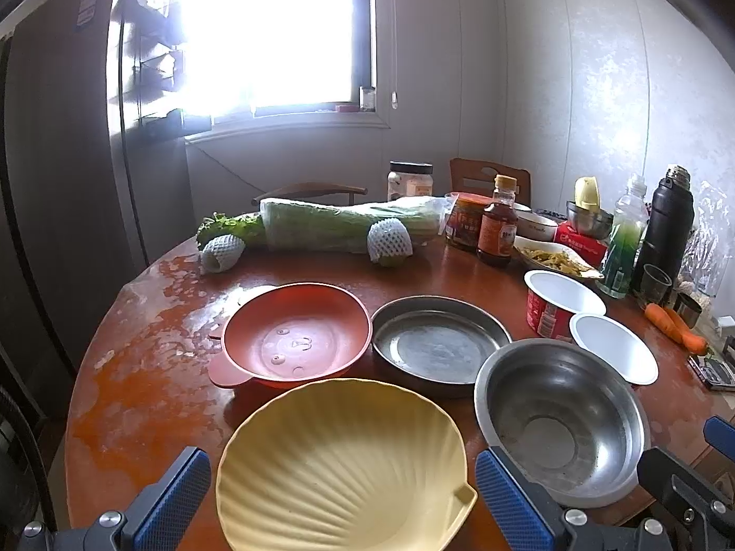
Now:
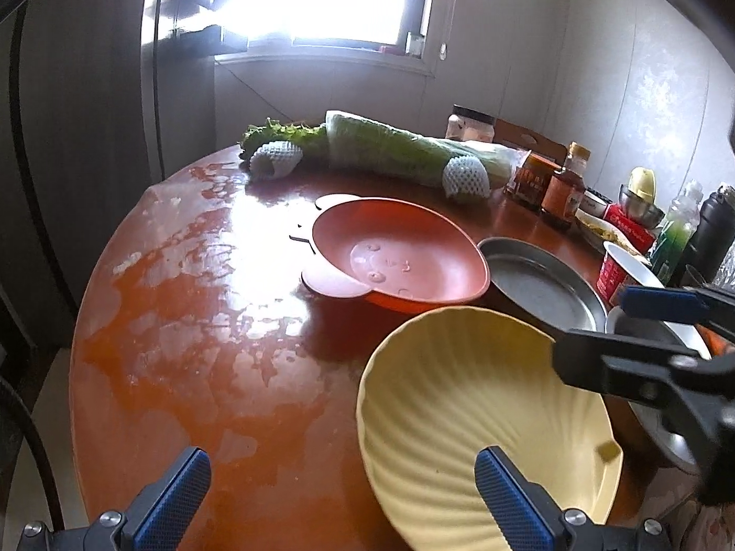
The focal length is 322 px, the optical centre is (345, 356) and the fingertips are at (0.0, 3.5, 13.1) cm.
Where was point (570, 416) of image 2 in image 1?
[431, 463]
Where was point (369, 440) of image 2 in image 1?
[224, 505]
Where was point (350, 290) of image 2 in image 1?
[237, 380]
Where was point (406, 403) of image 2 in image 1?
[270, 463]
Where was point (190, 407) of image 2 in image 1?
[137, 467]
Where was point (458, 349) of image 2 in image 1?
[325, 415]
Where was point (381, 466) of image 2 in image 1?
[235, 523]
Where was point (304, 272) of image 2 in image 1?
[210, 368]
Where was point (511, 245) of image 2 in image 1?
[417, 302]
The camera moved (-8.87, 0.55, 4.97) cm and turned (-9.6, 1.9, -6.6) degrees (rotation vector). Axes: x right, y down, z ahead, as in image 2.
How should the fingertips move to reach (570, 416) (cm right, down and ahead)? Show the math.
In image 1: (431, 463)
Lens distortion: too large to triangulate
Depth by eye ≈ 15.3 cm
Right of the camera ≈ 13.2 cm
Down from the camera ≈ 3.5 cm
From the fingertips = (right, down, depth) - fingertips = (13.2, 3.5, 15.3) - (0.0, 3.5, 13.1) = (13.2, 0.0, 2.2) cm
Would closing now pinch that exact spot? no
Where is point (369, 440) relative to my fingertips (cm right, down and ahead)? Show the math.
In image 1: (224, 505)
Lens distortion: too large to triangulate
Depth by eye ≈ 12.1 cm
Right of the camera = (x - centre x) · depth / focal length = (369 - 345) · 12.1 / 322 = 0.9 cm
Down from the camera = (y - centre y) · depth / focal length = (440 - 356) · 12.1 / 322 = 3.2 cm
From the fingertips = (right, down, depth) - fingertips = (0.9, 3.2, 12.1) - (0.0, 3.5, 13.1) = (0.9, -0.3, -1.0) cm
Would closing now pinch that exact spot? yes
